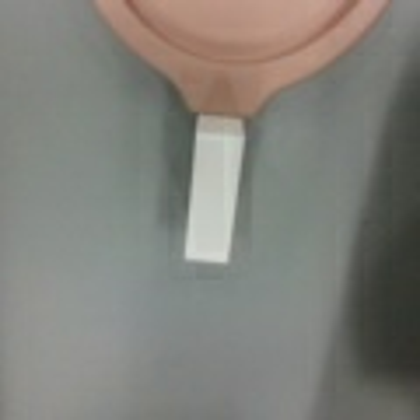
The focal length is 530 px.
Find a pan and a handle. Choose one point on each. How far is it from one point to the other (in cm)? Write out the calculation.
Pan: at (246, 26), depth ≈ 22.4 cm
Handle: at (215, 187), depth ≈ 21.6 cm
Offset across the image ≈ 6.9 cm
Depth offset = 22.4 - 21.6 = 0.8 cm
Distance = √(offset across the image² + depth offset²) = √(6.9² + 0.8²) = 6.9 cm
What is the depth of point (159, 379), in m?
0.31
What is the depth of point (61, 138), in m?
0.25
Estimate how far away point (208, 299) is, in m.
0.29
